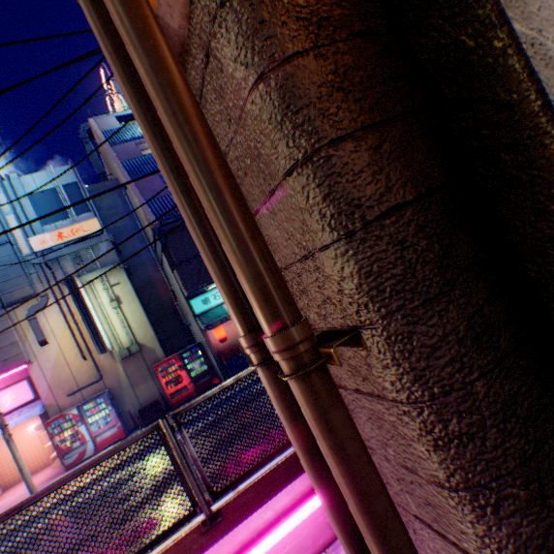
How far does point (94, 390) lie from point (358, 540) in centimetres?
1473

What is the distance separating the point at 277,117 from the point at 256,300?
83 cm

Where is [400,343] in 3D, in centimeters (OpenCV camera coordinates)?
(54, 29, 136)

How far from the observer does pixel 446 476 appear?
140 centimetres

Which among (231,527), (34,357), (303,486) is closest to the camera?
(231,527)

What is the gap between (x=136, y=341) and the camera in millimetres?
14281

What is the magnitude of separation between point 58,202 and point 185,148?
16378 millimetres

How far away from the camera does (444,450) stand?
1.37 m

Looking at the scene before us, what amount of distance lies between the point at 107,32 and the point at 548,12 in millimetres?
2331

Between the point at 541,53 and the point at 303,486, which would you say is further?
the point at 303,486

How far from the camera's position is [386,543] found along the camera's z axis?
143cm

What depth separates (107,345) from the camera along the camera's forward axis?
12794mm

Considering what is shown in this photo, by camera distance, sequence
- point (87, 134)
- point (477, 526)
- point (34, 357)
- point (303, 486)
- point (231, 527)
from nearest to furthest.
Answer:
1. point (477, 526)
2. point (231, 527)
3. point (303, 486)
4. point (34, 357)
5. point (87, 134)

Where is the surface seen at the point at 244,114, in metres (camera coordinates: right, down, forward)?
(-0.16, -0.82, 1.55)

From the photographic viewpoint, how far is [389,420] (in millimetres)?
1584

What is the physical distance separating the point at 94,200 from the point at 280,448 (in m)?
17.8

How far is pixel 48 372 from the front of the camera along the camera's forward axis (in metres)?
13.0

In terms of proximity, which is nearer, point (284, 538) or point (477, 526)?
point (477, 526)

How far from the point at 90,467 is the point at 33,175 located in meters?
15.6

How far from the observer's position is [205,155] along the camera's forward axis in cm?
144

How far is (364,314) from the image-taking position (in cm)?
141

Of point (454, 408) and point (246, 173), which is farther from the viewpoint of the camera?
point (246, 173)

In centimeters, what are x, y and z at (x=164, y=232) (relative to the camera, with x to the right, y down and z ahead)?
(-475, -186, 1293)
